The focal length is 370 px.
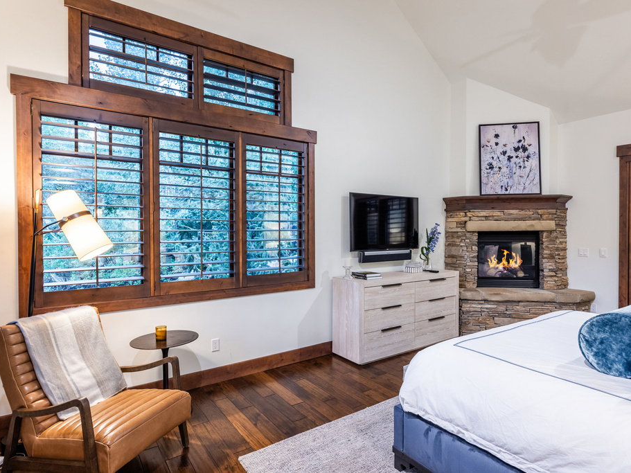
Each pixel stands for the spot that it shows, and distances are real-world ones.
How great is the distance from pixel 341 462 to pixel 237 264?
1781 mm

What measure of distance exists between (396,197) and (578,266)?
8.13ft

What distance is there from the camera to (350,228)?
3.81 m

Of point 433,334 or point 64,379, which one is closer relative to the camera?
point 64,379

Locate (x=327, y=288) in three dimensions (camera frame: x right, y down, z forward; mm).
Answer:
(132, 535, 3838)

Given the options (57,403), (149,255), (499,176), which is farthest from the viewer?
(499,176)

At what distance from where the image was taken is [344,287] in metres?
3.66

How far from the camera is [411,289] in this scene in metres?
3.86

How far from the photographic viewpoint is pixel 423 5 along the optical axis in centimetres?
423

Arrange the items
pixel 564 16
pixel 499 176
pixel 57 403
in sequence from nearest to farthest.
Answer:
pixel 57 403, pixel 564 16, pixel 499 176

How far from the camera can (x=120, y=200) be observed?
9.04ft

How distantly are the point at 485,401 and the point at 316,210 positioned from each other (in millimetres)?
2478

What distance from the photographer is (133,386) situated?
277cm

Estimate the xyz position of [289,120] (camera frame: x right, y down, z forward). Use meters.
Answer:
(-0.24, -1.10, 3.53)

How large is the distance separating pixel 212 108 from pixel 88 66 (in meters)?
0.89

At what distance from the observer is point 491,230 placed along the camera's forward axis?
15.1 ft

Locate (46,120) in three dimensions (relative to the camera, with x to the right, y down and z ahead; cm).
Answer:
(-176, -76, 248)

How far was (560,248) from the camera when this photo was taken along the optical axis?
4526 millimetres

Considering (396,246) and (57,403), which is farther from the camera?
(396,246)

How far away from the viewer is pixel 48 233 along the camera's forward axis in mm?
2497

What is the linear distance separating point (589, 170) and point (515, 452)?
4.20 metres

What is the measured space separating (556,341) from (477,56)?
12.2 feet

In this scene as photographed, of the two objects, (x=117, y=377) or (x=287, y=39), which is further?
(x=287, y=39)
